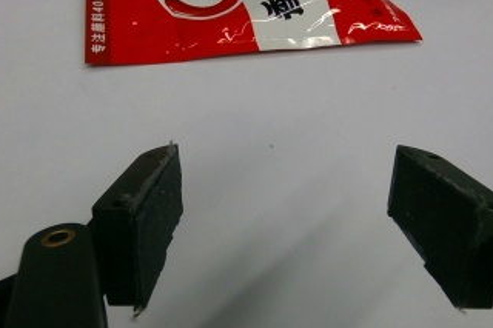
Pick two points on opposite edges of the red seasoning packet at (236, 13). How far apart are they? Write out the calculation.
Real size: about 22.1 cm
Edges: (87, 13), (404, 13)
Size in the image = 404 - 87 = 317 px
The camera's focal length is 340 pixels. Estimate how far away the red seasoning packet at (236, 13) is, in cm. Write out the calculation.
Distance = focal length * real size / size in the image = 340 * 22.1 / 317 = 23.7 cm
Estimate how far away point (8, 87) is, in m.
0.174
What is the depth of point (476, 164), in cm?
18.6
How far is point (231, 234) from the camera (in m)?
0.144
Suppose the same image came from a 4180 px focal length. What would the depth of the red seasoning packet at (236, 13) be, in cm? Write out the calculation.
Distance = focal length * real size / size in the image = 4180 * 22.1 / 317 = 291.4 cm
